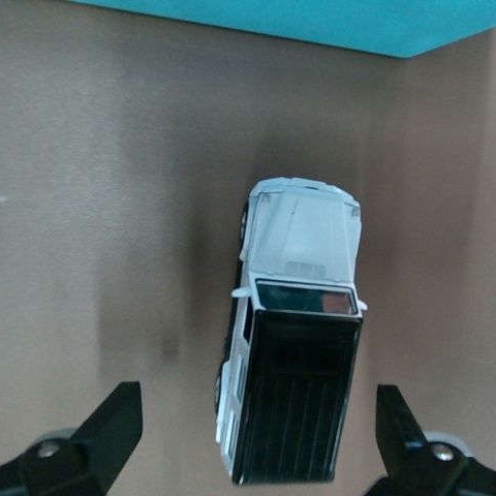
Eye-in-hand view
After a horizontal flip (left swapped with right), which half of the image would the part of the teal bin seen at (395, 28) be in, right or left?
left
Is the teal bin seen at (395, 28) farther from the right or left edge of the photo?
left
